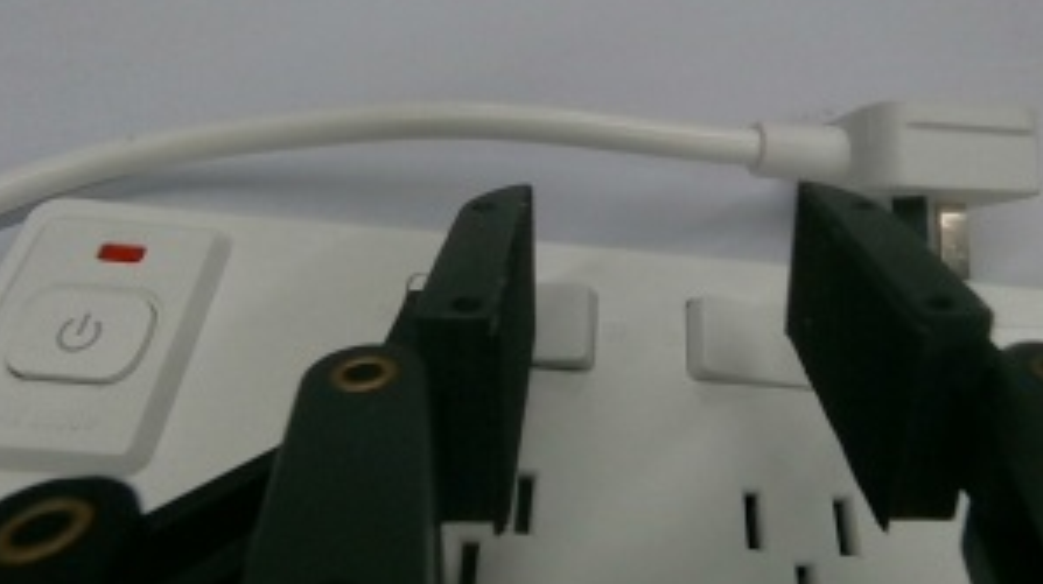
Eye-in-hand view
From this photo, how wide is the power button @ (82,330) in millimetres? ~18mm.
